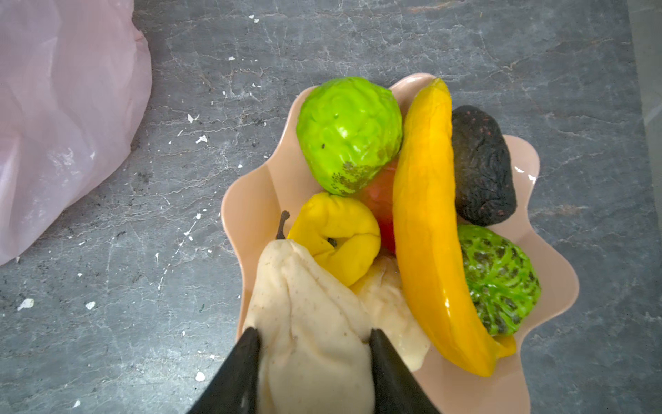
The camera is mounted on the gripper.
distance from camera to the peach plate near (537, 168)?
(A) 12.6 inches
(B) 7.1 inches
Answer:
(B)
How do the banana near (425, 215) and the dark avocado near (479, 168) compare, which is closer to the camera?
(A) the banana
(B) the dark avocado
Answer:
(A)
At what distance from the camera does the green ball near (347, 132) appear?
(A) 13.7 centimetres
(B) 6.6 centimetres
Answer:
(A)
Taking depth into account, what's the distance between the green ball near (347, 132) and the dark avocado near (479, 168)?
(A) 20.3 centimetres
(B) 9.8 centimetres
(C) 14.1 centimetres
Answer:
(B)
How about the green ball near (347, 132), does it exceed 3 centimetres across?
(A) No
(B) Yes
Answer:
(B)
